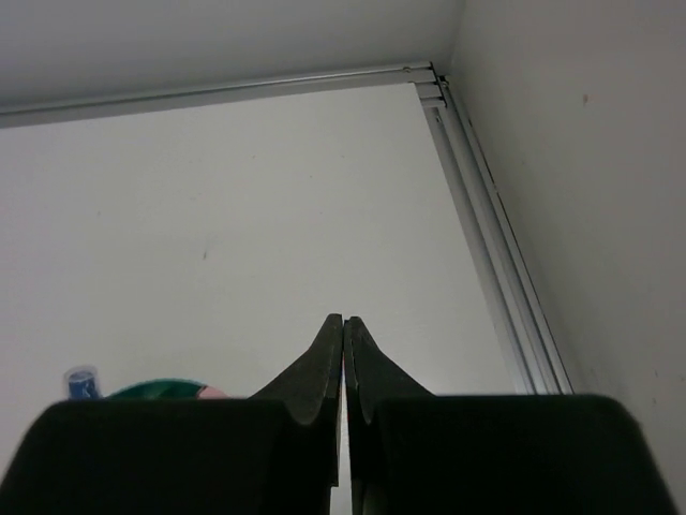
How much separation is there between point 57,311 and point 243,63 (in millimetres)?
375

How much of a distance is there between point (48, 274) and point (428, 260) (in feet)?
1.262

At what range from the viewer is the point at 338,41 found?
551mm

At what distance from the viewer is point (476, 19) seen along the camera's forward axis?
494 millimetres

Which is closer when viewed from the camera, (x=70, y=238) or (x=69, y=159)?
(x=70, y=238)

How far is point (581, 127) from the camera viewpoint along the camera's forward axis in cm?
33.7

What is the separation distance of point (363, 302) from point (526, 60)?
0.280 m

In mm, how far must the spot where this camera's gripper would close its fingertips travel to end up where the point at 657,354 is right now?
263

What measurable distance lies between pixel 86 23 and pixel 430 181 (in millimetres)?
439

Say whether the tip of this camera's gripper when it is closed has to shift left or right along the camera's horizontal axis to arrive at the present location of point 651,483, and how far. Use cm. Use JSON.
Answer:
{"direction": "right", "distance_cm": 2.4}

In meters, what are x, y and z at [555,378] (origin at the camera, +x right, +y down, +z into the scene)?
(0.199, 0.112, 0.406)

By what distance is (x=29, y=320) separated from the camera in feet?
1.312

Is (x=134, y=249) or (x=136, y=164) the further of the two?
(x=136, y=164)

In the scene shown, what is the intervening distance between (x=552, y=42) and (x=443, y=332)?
271 millimetres

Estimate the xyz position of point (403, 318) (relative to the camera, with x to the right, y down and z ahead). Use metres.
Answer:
(0.050, 0.053, 0.404)

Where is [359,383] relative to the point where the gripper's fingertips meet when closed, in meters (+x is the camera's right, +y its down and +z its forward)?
(0.005, 0.003, -0.064)

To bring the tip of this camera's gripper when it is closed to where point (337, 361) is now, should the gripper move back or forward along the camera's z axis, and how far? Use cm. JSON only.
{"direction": "back", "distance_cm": 4.9}

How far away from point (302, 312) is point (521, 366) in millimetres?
214

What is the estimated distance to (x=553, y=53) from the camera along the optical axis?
35.8cm

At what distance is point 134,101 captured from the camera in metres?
0.550

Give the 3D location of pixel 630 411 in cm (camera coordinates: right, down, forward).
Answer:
(22.0, 11.7, 32.8)

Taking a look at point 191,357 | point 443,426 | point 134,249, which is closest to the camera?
point 443,426

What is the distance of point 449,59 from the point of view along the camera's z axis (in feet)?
1.926

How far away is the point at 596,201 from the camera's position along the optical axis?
1.089 feet

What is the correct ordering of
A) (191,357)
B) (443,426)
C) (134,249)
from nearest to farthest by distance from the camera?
(443,426) < (191,357) < (134,249)

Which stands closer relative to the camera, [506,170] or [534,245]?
[534,245]

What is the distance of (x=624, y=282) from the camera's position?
31.4 cm
